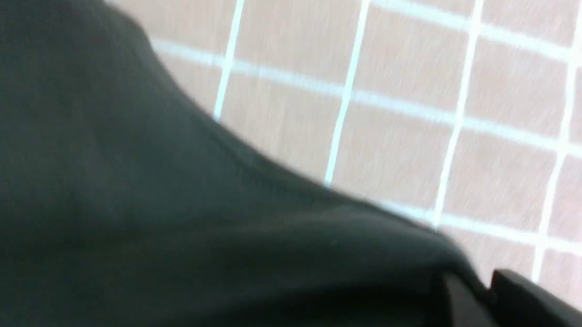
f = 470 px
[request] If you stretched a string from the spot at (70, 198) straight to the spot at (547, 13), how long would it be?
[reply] Approximately 0.200 m.
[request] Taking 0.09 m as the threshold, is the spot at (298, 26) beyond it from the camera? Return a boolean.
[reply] True
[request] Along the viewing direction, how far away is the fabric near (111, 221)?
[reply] About 0.168 m from the camera.
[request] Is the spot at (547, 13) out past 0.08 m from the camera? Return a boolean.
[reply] True
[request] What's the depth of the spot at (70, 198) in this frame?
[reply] 0.165 m from the camera.
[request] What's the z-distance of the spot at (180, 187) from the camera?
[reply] The spot at (180, 187) sits about 0.172 m away.
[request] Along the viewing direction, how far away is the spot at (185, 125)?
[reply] Maybe 0.174 m.
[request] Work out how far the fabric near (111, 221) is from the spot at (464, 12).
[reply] About 0.159 m.
